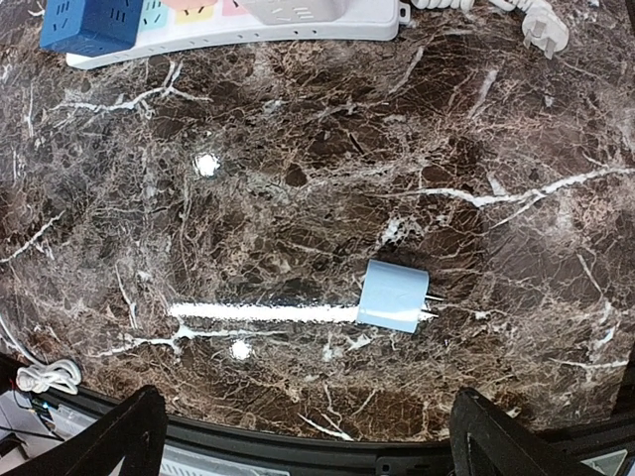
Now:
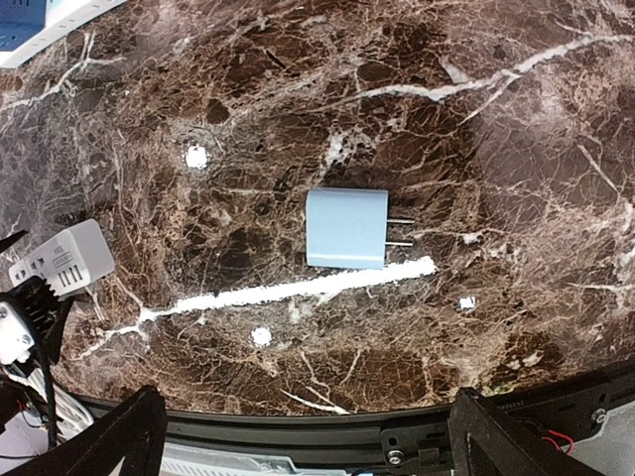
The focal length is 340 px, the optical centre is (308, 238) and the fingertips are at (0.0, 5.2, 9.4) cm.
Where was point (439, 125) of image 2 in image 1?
[475, 226]
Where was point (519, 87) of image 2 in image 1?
[542, 205]
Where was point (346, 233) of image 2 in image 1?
[392, 302]
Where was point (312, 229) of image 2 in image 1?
[365, 293]
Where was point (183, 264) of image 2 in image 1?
[234, 296]
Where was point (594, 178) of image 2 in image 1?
[585, 281]
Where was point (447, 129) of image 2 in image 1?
[481, 230]
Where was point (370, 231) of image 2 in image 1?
[411, 303]
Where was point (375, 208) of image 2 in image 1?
[418, 287]
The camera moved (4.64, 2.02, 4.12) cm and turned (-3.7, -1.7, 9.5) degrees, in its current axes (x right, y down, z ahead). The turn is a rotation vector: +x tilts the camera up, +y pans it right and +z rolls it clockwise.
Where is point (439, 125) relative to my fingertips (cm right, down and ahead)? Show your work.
Same point in image 1: (475, 226)
Lens distortion: too large to triangulate
Depth ≈ 17.0 cm
Right of the camera ≈ 7.2 cm
Down from the camera ≈ -6.2 cm
Offset = (right, down, depth) - fingertips = (7.2, -6.2, 17.0) - (0.0, 5.2, 9.4) = (7.2, -11.4, 7.6) cm
Is that point where the fingertips would close? no
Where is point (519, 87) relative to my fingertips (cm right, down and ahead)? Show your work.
Same point in image 1: (542, 205)
Lens distortion: too large to triangulate
Depth ≈ 15.2 cm
Right of the camera ≈ 11.8 cm
Down from the camera ≈ -8.4 cm
Offset = (right, down, depth) - fingertips = (11.8, -8.4, 15.2) - (0.0, 5.2, 9.4) = (11.8, -13.6, 5.8) cm
Is that point where the fingertips would close? no
